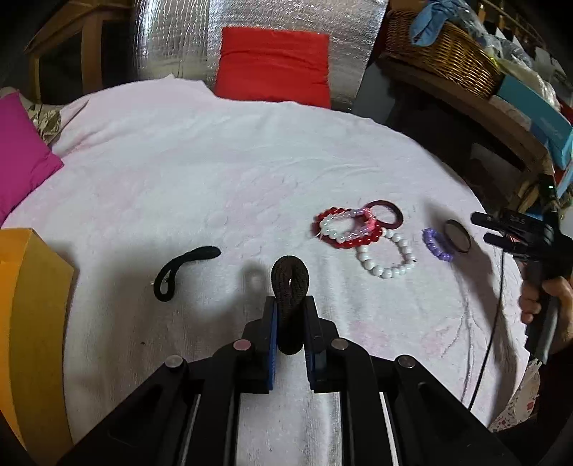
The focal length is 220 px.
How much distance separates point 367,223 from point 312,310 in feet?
0.443

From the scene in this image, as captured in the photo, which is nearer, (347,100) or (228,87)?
(228,87)

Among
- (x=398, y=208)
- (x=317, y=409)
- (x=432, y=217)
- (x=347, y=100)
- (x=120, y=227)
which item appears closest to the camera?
(x=317, y=409)

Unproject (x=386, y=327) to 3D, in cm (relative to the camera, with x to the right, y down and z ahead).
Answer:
(8.3, 6.7, 16.0)

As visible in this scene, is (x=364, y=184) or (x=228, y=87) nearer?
(x=364, y=184)

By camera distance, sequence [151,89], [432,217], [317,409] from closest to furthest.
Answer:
1. [317,409]
2. [432,217]
3. [151,89]

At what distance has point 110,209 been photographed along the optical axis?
190 mm

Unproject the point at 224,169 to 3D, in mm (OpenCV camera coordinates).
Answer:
(-77, -95, 254)

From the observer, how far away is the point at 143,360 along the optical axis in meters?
0.115

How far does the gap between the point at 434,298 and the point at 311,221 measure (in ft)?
0.511

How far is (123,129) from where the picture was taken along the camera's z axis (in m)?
0.328

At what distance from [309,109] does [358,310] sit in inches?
20.27

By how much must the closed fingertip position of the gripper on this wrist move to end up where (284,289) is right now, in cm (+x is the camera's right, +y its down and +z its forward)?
(-0.1, -1.2, -1.4)

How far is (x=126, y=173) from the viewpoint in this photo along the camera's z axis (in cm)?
23.2

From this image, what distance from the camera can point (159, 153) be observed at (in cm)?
27.1

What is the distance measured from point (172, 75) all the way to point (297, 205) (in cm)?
55.8

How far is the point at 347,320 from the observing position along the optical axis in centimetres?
16.0

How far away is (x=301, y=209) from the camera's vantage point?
0.751 ft

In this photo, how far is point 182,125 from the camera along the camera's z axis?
1.143ft

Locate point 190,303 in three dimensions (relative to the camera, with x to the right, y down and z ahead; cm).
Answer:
(-7.2, 4.3, 15.1)

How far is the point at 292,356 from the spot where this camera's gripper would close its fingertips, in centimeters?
4.2

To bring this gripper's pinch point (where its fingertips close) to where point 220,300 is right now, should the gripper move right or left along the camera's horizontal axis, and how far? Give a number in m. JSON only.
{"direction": "left", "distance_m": 0.049}

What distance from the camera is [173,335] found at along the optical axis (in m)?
0.133

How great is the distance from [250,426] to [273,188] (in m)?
0.228

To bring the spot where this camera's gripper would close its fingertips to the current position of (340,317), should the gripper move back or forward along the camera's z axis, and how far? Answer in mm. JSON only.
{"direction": "forward", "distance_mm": 30}

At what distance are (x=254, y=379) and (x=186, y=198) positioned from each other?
20.4 centimetres

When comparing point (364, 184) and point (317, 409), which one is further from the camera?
point (364, 184)
